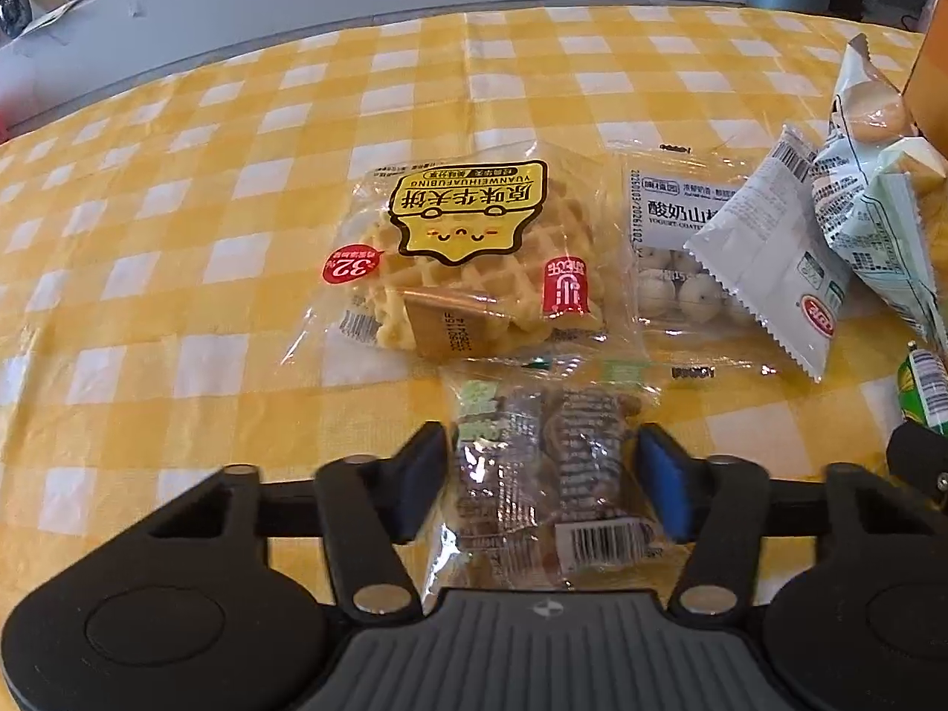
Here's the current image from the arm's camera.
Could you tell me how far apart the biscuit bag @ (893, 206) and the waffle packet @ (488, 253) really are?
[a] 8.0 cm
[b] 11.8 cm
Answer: [b] 11.8 cm
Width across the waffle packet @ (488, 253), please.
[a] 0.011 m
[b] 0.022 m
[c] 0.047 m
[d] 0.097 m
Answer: [d] 0.097 m
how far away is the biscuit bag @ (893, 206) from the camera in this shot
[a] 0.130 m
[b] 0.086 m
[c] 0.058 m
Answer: [a] 0.130 m
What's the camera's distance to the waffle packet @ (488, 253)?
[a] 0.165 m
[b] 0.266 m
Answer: [a] 0.165 m
